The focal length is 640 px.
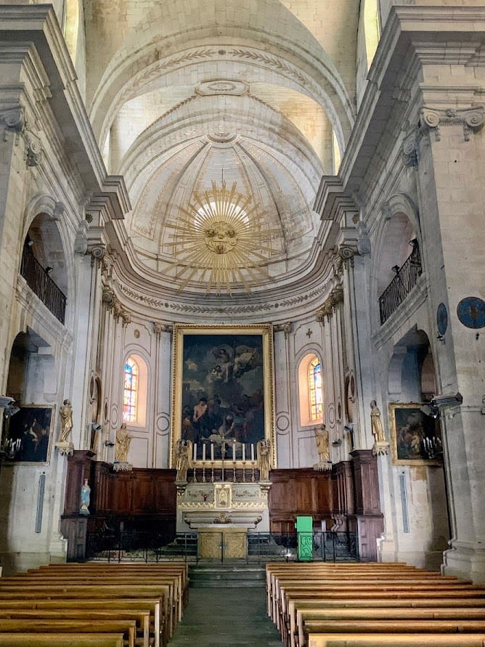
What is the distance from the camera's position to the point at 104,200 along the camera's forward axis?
59.4 ft

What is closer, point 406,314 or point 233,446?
point 406,314

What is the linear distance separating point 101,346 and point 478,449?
41.0 ft

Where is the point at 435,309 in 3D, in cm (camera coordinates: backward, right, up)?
(-1138, 340, 25)

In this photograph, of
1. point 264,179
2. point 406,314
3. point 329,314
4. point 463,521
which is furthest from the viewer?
point 264,179

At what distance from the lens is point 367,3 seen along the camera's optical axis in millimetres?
16793

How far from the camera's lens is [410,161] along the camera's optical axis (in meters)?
12.8

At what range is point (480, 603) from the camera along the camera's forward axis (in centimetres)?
653

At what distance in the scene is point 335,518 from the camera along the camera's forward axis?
19704 millimetres

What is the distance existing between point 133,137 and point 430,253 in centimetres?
1397

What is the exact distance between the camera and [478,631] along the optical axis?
16.9ft

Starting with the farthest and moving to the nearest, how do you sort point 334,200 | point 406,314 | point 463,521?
point 334,200
point 406,314
point 463,521

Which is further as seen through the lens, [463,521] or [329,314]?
[329,314]

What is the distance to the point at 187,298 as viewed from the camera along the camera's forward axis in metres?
26.7

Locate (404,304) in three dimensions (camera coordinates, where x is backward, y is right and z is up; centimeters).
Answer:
(-1418, 354, 42)

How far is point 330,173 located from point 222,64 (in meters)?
5.21

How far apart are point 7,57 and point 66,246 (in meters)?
5.45

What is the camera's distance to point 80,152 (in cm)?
1554

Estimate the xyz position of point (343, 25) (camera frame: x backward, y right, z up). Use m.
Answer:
(-17.72, 2.83, 8.33)

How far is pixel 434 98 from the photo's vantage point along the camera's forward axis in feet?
39.2

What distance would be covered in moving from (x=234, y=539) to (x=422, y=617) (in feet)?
35.4

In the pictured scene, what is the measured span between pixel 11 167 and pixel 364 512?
11.3 metres

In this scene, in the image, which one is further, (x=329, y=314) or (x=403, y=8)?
(x=329, y=314)
